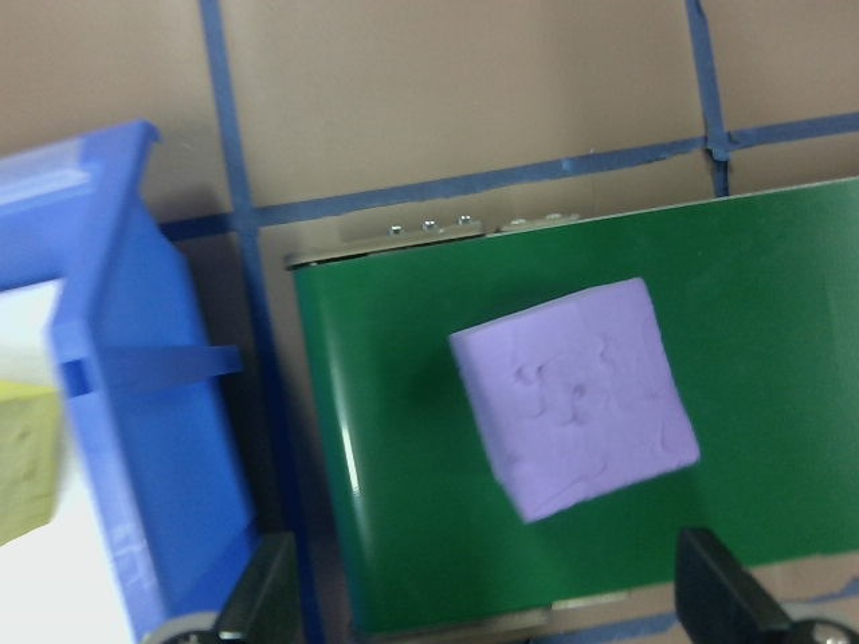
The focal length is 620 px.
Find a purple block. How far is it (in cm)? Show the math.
Location: (576, 395)
Endpoints: (544, 304), (609, 493)
Size in the image = sqrt((609 - 544)^2 + (493 - 304)^2) = 200 px
Real size ≈ 6.6 cm
Distance from the camera = focal length * real size / size in the image = 620 * 6.6 / 200 = 20.5 cm
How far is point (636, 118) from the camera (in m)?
0.318
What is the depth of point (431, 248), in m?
0.244
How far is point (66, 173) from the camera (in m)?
0.249
